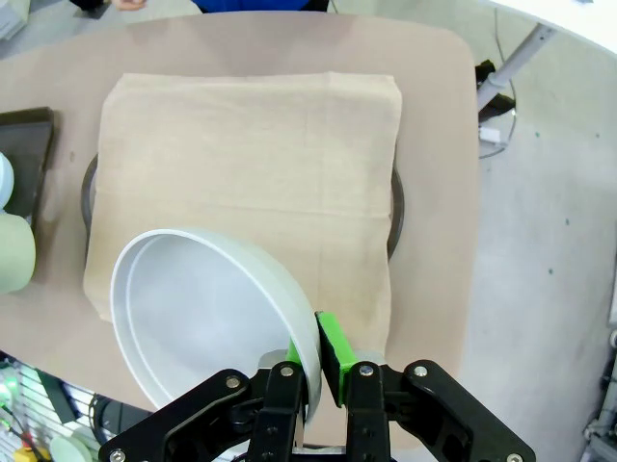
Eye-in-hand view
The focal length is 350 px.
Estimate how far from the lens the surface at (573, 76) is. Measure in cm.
About 130.4 cm.

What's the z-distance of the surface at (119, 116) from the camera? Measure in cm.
About 41.5 cm.

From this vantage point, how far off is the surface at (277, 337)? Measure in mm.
About 181 mm.

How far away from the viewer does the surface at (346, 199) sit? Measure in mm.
About 413 mm.

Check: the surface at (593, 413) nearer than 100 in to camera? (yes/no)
Yes.

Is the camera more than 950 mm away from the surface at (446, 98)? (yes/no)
No.

